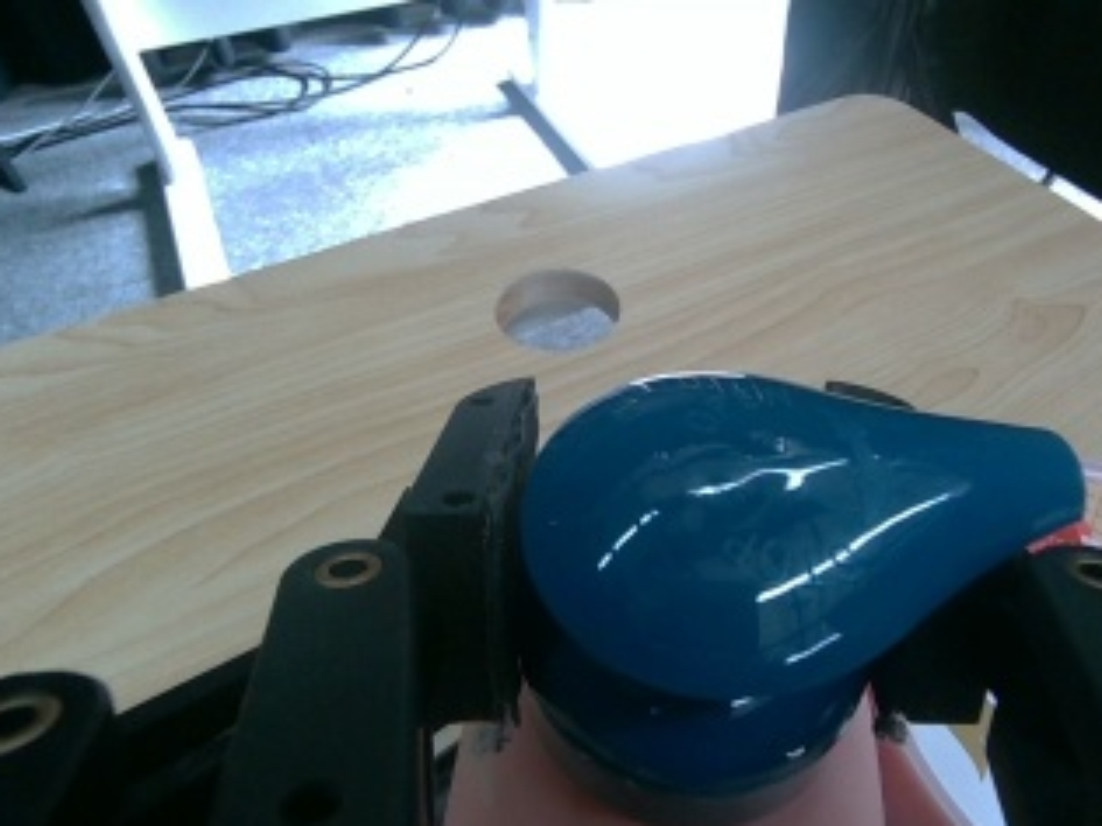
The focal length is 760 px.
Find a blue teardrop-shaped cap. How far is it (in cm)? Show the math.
Position in the image: (760, 516)
Endpoints: (527, 500), (967, 582)
Apparent span = √((967 − 527)² + (582 − 500)²) = 448 px
True span ≈ 4.5 cm
Depth = focal length × true span ÷ apparent span = 760 × 4.5 ÷ 448 = 7.6 cm
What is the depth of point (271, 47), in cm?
180.7
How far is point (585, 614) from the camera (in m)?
0.071
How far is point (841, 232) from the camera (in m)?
0.342
